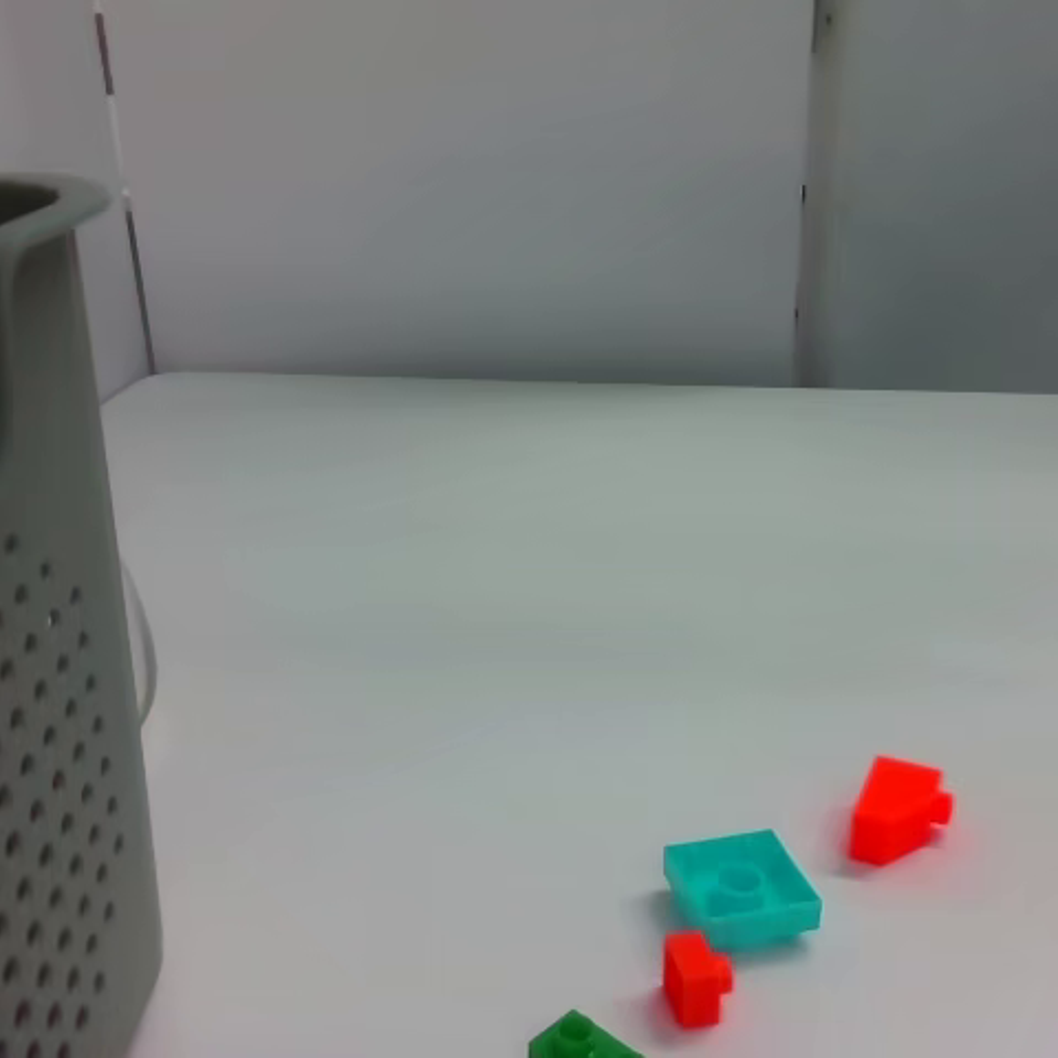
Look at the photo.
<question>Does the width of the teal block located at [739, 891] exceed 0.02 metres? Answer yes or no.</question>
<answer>Yes</answer>
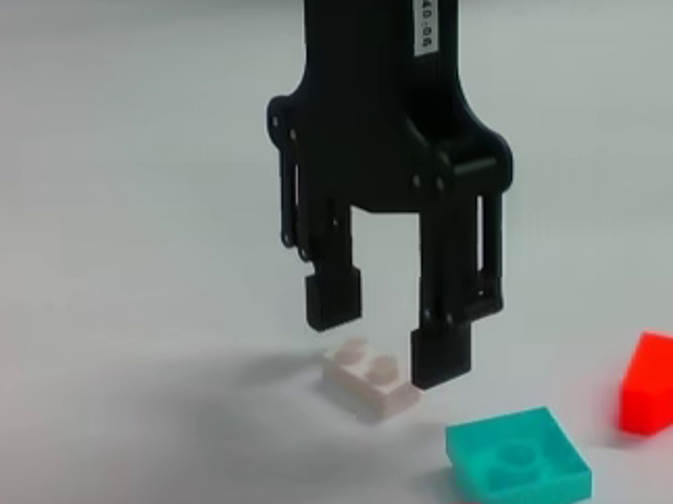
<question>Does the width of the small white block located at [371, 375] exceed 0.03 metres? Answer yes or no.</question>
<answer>No</answer>
